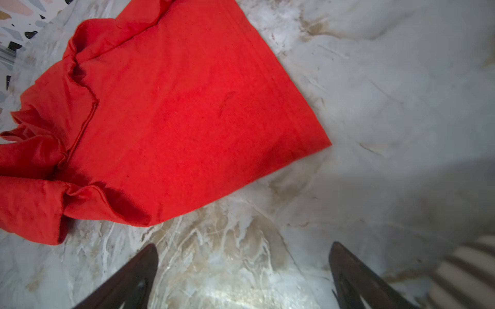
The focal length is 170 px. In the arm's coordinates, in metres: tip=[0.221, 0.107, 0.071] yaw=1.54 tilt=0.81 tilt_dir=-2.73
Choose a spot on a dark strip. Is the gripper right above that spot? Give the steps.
Dark strip: at (439, 278)
Going straight down, the gripper lands at: (271, 232)
Offset right in the image ≈ 0.093 m
Offset up in the image ≈ -0.012 m
Image right, in the arm's axes = (cos(yaw), sin(yaw)) = (cos(1.54), sin(1.54)) = (0.031, 1.000)
Image up, in the arm's axes = (-sin(yaw), cos(yaw)) = (-1.000, 0.031)
Move = offset right · image right + offset up · image up = 0.093 · (0.031, 1.000) + (-0.012) · (-1.000, 0.031) = (0.015, 0.093) m
New position = tip + move = (0.221, 0.107) + (0.015, 0.093) = (0.236, 0.200) m
Distance to move = √(0.015² + 0.093²) = 0.094 m
Lined up (within 0.02 m)? 0.094 ≥ 0.02, so no
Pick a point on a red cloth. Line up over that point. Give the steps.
Red cloth: at (169, 112)
Going straight down, the gripper lands at: (271, 232)
Offset right in the image ≈ -0.125 m
Offset up in the image ≈ 0.127 m
Image right, in the arm's axes = (cos(yaw), sin(yaw)) = (cos(1.54), sin(1.54)) = (0.031, 1.000)
Image up, in the arm's axes = (-sin(yaw), cos(yaw)) = (-1.000, 0.031)
Move = offset right · image right + offset up · image up = -0.125 · (0.031, 1.000) + 0.127 · (-1.000, 0.031) = (-0.131, -0.121) m
New position = tip + move = (0.221, 0.107) + (-0.131, -0.121) = (0.090, -0.014) m
Distance to move = √((-0.131)² + (-0.121)²) = 0.178 m
Lined up to begin with (within 0.02 m)? 0.178 ≥ 0.02, so no
